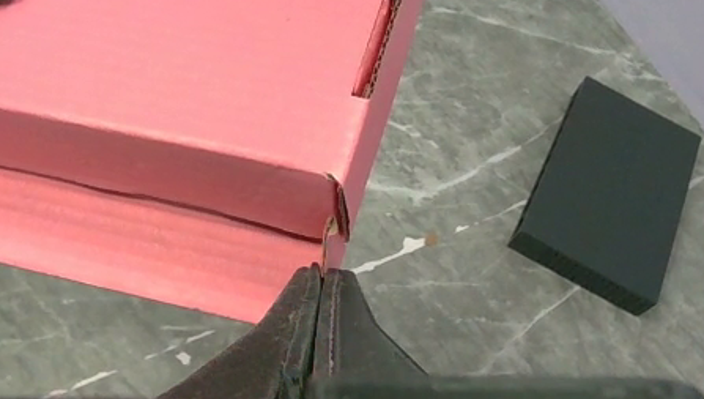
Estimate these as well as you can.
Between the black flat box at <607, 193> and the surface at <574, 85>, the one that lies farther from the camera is the surface at <574, 85>.
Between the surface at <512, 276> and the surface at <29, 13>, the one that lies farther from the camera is the surface at <512, 276>.
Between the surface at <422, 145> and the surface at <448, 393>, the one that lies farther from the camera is the surface at <422, 145>.
